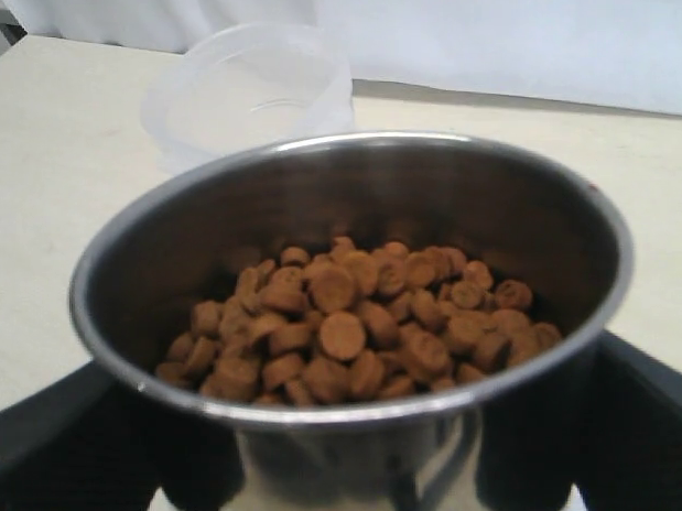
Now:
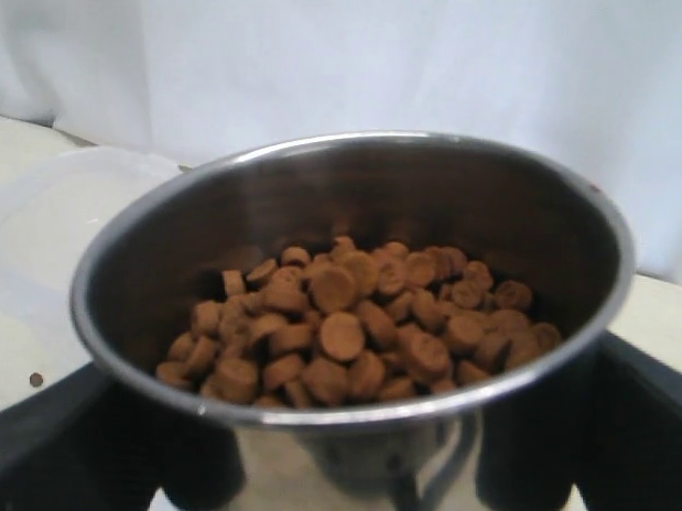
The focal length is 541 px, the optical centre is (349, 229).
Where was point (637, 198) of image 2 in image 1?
out of view
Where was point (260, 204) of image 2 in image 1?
moved
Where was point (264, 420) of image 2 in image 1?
moved
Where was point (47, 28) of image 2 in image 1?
out of view
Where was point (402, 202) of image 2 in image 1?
moved
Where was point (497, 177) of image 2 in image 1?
moved
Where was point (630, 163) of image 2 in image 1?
out of view
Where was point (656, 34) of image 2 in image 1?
out of view
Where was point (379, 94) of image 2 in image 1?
out of view
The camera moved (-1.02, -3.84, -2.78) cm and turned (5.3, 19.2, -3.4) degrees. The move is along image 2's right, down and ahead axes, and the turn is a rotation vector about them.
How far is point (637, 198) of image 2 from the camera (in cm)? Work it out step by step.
In image 1: out of view, so can't triangulate
Depth by eye ≈ 43.0 cm
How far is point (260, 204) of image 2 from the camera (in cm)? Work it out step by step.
In image 1: it moved, so can't triangulate
Depth by eye ≈ 12.6 cm
